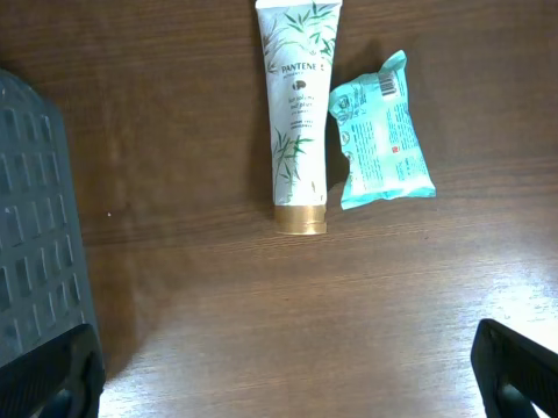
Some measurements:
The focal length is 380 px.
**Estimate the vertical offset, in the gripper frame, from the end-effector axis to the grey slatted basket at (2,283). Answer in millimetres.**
Down by 78 millimetres

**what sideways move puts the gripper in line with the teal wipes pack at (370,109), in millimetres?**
Right by 71 millimetres

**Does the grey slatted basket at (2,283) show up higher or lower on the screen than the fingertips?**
Higher

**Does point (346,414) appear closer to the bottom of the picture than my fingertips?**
Yes

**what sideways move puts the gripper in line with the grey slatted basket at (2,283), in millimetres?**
Left by 186 millimetres

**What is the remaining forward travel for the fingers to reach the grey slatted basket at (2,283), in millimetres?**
About 126 millimetres

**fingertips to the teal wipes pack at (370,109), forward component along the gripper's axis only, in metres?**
About 0.265 metres

